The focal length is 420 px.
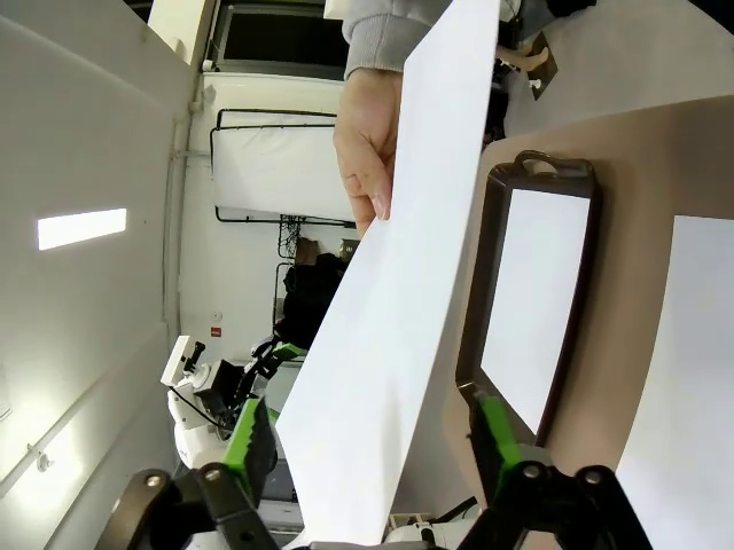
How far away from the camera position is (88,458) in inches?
86.95

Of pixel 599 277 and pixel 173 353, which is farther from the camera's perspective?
pixel 173 353

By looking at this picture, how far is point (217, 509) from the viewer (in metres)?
0.080

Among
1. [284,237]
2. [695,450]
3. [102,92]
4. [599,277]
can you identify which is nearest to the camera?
[695,450]

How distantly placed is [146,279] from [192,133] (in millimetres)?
1636

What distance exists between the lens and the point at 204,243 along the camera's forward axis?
13.584 feet

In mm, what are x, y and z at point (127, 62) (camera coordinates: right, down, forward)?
(-1778, -1650, 2341)

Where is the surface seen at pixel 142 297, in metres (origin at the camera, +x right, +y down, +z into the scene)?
(-2.038, 0.087, 3.325)

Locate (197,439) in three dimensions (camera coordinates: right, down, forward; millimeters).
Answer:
(-275, 242, 591)

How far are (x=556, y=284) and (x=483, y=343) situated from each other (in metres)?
0.225

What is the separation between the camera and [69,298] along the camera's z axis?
2.111 m

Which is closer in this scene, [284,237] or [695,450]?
[695,450]

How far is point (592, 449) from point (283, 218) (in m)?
3.975

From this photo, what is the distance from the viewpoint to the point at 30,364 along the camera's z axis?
1670 mm

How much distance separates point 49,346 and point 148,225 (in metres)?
1.697

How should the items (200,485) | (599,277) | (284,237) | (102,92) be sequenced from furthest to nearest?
1. (284,237)
2. (102,92)
3. (599,277)
4. (200,485)

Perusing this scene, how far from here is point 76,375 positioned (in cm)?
219.4

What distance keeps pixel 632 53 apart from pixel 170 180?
3869 mm

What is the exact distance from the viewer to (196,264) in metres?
4.188

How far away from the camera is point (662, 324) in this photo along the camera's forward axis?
29.9cm

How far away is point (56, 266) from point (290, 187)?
2310 mm

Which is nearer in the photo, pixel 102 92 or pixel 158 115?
pixel 102 92

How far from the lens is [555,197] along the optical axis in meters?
0.477
